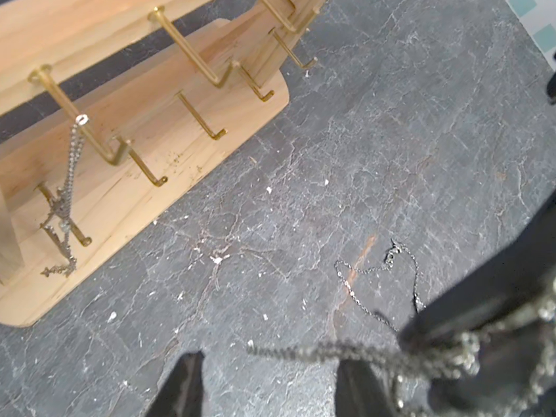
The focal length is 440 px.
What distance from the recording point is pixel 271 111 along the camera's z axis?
344mm

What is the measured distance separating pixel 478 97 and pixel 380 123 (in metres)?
0.156

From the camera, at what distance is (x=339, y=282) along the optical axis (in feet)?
1.108

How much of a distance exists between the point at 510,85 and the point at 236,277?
1.349 feet

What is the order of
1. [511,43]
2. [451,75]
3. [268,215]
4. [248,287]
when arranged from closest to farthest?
[248,287]
[268,215]
[451,75]
[511,43]

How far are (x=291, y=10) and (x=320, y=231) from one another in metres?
0.155

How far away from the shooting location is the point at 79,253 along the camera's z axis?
0.253 metres

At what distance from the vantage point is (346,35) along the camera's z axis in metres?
0.414

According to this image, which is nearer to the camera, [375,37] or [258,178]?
[258,178]

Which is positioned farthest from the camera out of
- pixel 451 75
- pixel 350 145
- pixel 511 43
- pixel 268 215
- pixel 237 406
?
pixel 511 43

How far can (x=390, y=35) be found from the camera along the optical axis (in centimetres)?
44.6

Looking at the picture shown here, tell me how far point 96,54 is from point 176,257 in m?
0.178

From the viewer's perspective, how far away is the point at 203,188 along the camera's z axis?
30.9cm

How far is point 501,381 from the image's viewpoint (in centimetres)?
7.3

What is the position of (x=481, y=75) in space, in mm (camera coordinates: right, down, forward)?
(233, -145, 494)

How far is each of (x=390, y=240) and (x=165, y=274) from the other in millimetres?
185

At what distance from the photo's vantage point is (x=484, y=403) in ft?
0.246

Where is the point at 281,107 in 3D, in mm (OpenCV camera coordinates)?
(3, -78, 349)

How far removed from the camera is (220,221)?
30.8 centimetres

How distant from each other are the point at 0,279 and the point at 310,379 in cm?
19.4

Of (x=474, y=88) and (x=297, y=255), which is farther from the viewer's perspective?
(x=474, y=88)

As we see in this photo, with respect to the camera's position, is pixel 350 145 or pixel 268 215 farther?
pixel 350 145

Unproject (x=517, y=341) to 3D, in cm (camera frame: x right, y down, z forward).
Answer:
(3.7, 1.8, 7.2)
